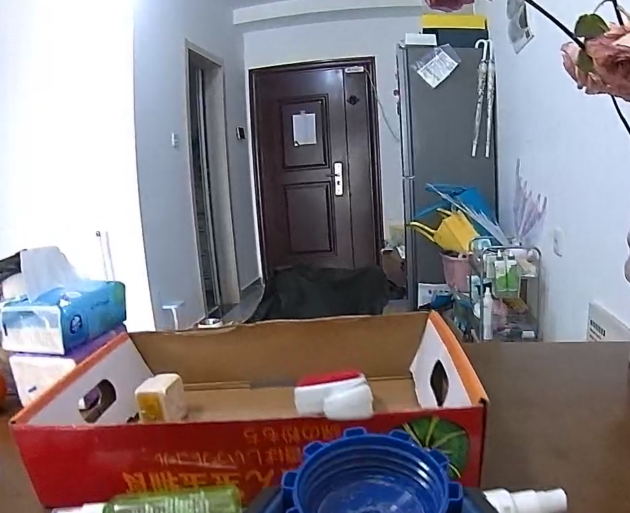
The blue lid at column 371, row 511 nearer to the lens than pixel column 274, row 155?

yep

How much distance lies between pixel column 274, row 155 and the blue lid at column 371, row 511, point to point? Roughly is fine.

around 4.9 meters

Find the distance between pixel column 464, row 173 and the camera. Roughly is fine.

around 3.0 meters

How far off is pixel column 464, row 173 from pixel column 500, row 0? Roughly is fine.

around 1.1 meters

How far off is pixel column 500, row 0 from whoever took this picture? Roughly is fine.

around 2.5 meters

